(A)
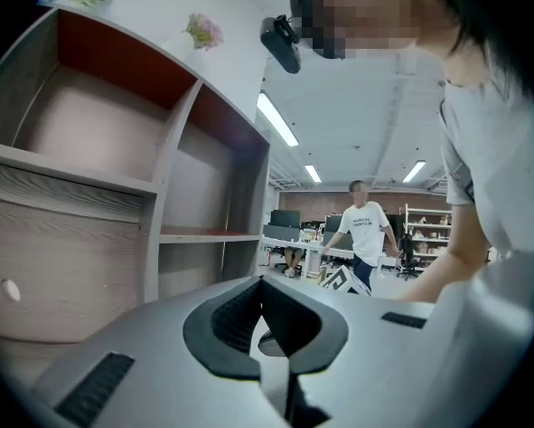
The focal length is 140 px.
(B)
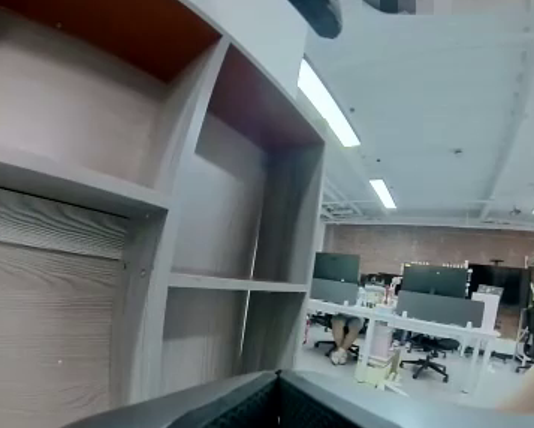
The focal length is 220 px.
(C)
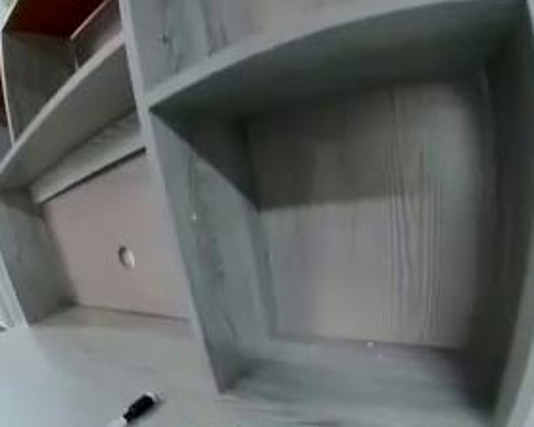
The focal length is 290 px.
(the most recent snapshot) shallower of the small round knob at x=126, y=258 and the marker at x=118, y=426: the marker
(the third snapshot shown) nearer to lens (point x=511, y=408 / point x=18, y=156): point x=511, y=408
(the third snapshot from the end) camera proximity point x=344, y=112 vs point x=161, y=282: point x=161, y=282
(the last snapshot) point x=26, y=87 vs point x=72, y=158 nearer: point x=26, y=87
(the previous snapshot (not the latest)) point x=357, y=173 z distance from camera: 3.458 m
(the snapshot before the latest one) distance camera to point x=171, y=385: 0.280 m
